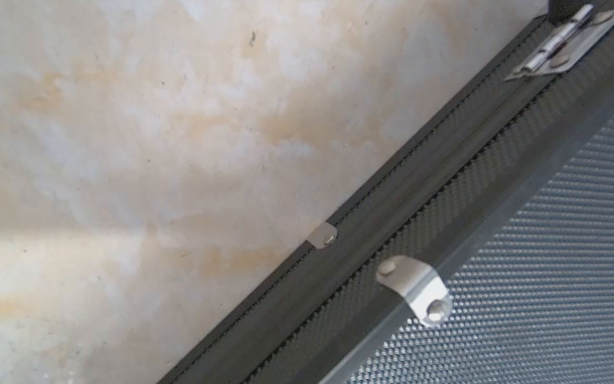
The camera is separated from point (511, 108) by 5.3 in.
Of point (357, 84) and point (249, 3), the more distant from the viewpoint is point (357, 84).
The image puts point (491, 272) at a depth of 4.4 in.
